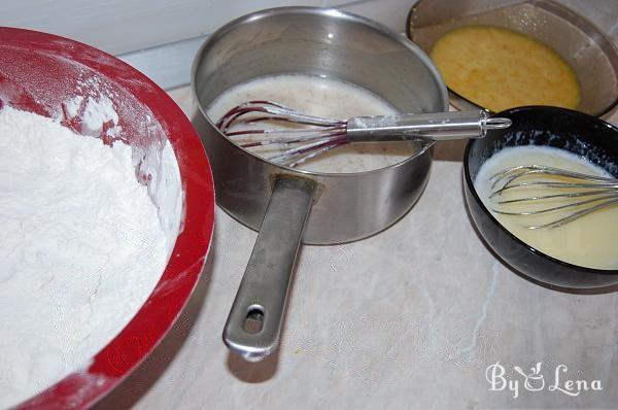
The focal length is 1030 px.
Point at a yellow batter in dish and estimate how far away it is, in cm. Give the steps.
Location: (504, 69)
Endpoints: (433, 49), (579, 90)
Span in the image = sqrt((579 - 433)^2 + (90 - 49)^2) = 152 px
Actual span ≈ 13.4 cm
Distance = focal length * actual span / span in the image = 1030 * 13.4 / 152 = 90.8 cm
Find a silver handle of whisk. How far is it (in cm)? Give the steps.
Location: (423, 126)
Endpoints: (347, 130), (510, 122)
Span in the image = sqrt((510 - 347)^2 + (130 - 122)^2) = 163 px
Actual span ≈ 11.5 cm
Distance = focal length * actual span / span in the image = 1030 * 11.5 / 163 = 72.7 cm
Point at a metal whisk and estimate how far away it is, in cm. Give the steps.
Location: (342, 132)
Endpoints: (220, 130), (509, 126)
Span in the image = sqrt((509 - 220)^2 + (130 - 126)^2) = 289 px
Actual span ≈ 21.6 cm
Distance = focal length * actual span / span in the image = 1030 * 21.6 / 289 = 77.0 cm
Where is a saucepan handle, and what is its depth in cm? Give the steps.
Location: (269, 272)
Endpoints: (244, 356), (298, 177)
Span in the image = sqrt((298 - 244)^2 + (356 - 177)^2) = 187 px
Actual span ≈ 11.7 cm
Distance = focal length * actual span / span in the image = 1030 * 11.7 / 187 = 64.4 cm
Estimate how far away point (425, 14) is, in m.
0.911
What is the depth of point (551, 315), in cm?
75.2
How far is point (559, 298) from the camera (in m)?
0.763
